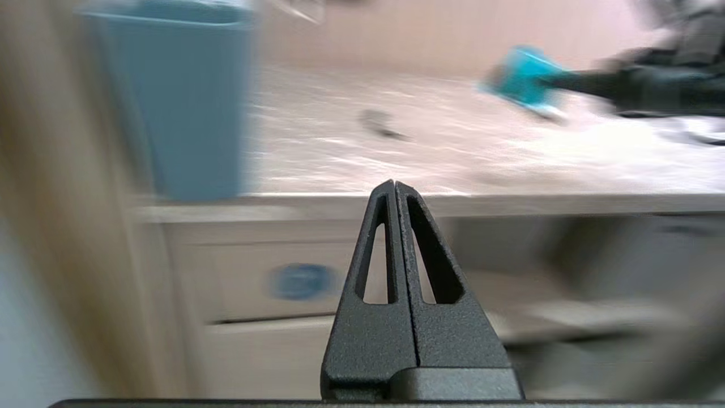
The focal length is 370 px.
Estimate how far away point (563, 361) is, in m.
1.012
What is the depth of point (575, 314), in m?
0.912
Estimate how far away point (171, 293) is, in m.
0.531
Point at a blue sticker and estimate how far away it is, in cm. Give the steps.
Location: (303, 279)
Edge pixels: (274, 282), (331, 282)
Apparent size = 331 − 274 = 57 px
True size ≈ 9.1 cm
Depth = focal length × true size / apparent size = 370 × 9.1 / 57 = 59.1 cm
